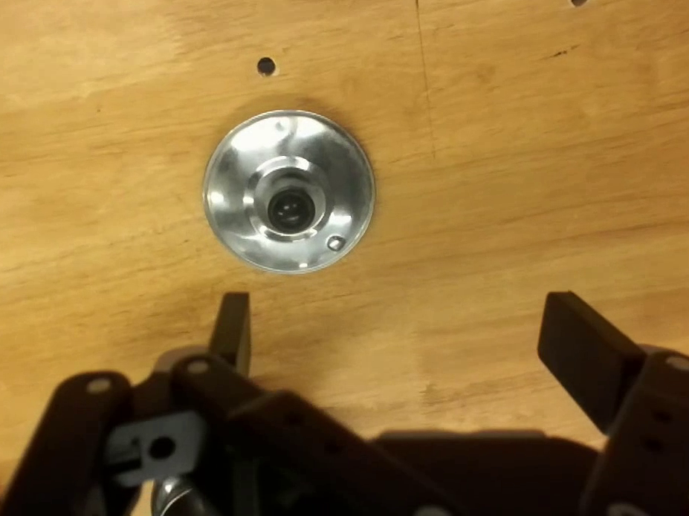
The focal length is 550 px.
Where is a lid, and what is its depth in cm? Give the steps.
Pixel: (288, 177)
Endpoints: (204, 184), (374, 199)
Apparent span = √((374 - 204)² + (199 - 184)²) = 171 px
Actual span ≈ 9.4 cm
Depth = focal length · actual span / apparent span = 550 · 9.4 / 171 = 30.2 cm
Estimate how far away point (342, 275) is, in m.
0.334
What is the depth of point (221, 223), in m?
0.308
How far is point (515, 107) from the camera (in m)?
0.293
